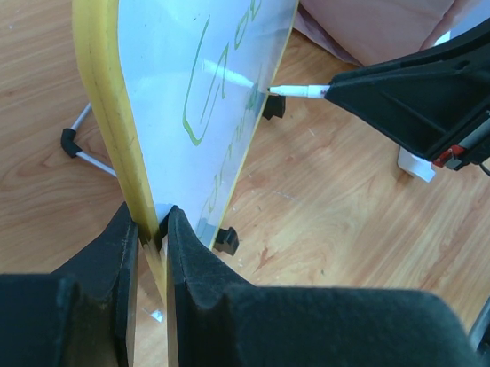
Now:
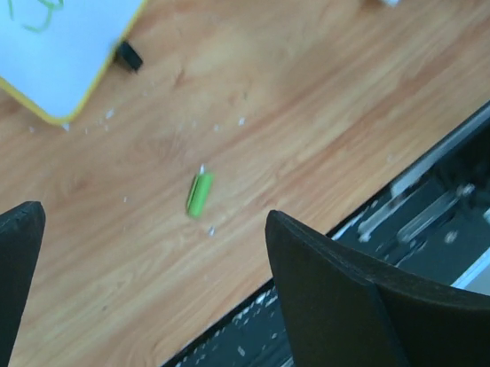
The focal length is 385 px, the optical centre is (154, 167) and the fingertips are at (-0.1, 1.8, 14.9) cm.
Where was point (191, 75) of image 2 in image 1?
[273, 252]
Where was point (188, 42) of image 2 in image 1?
[267, 219]
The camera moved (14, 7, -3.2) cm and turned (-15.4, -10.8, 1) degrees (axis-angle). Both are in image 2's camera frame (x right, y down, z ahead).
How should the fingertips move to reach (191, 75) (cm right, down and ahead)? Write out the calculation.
Same point in image 1: (273, 252)
Lens distortion: small
Without the rotation = (273, 252) rotated by (15.4, 10.8, -1) degrees = (356, 147)
Shift in x = 356 - 191 = 165 px
Pixels from centre = 356 - 154 = 202 px
Depth = (focal length * move right - pixels from centre * move ahead) / shift = (385 * 14 - 202 * (-3.2)) / 165 = (5390 - (-646.4)) / 165 = 6036.4 / 165 = 36.6 cm
Right of the camera = (x - centre x) * depth / focal length = (191 - 154) * 36.6 / 385 = 3.5 cm
Down from the camera = (y - centre y) * depth / focal length = (75 - 167) * 36.6 / 385 = -8.7 cm
Offset = (right, down, depth) - fingertips = (3.5, -8.7, 36.6) - (-0.1, 1.8, 14.9) = (3.6, -10.5, 21.7) cm
Would closing now pinch that exact spot? no
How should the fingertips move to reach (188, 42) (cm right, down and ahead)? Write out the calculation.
Same point in image 1: (267, 219)
Lens distortion: small
Without the rotation = (267, 219) rotated by (15.4, 10.8, -1) degrees = (352, 112)
Shift in x = 352 - 188 = 164 px
Pixels from centre = 352 - 154 = 198 px
Depth = (focal length * move right - pixels from centre * move ahead) / shift = (385 * 14 - 198 * (-3.2)) / 164 = (5390 - (-633.6)) / 164 = 6023.6 / 164 = 36.7 cm
Right of the camera = (x - centre x) * depth / focal length = (188 - 154) * 36.7 / 385 = 3.2 cm
Down from the camera = (y - centre y) * depth / focal length = (42 - 167) * 36.7 / 385 = -11.9 cm
Offset = (right, down, depth) - fingertips = (3.2, -11.9, 36.7) - (-0.1, 1.8, 14.9) = (3.3, -13.7, 21.8) cm
Would closing now pinch that exact spot? no
